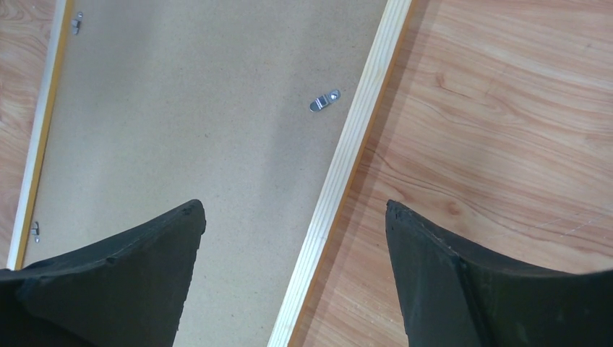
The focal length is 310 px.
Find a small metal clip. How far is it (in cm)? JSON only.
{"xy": [328, 97], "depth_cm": 21.7}
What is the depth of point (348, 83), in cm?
21.2
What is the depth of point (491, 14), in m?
0.188
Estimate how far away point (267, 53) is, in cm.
23.2
